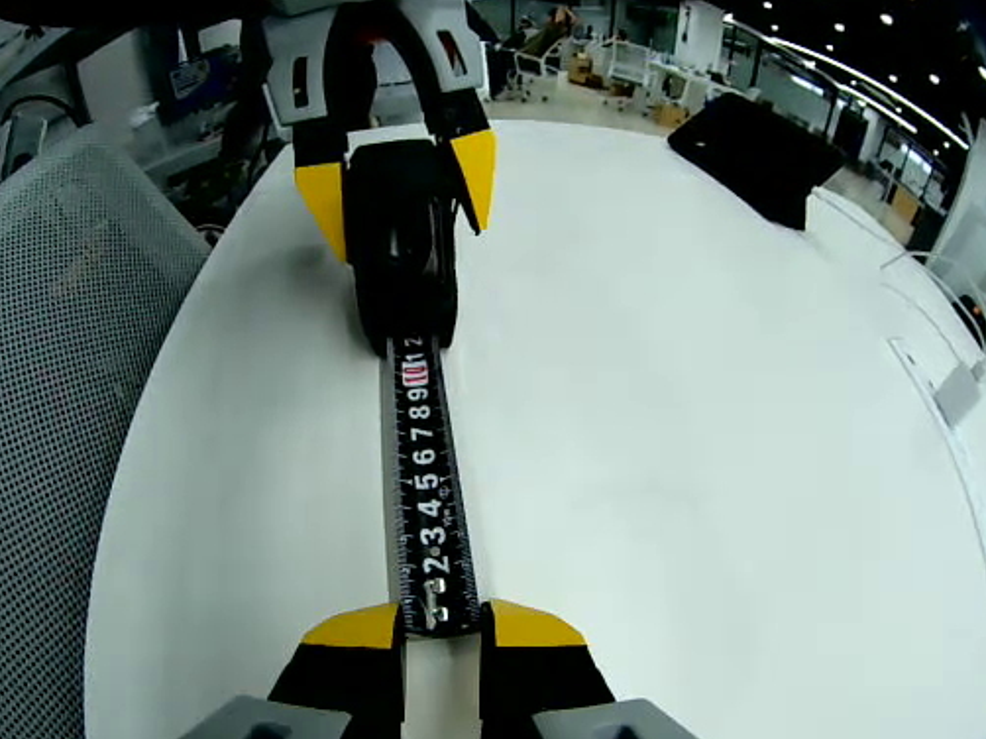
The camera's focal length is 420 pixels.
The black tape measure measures 22 millimetres across.
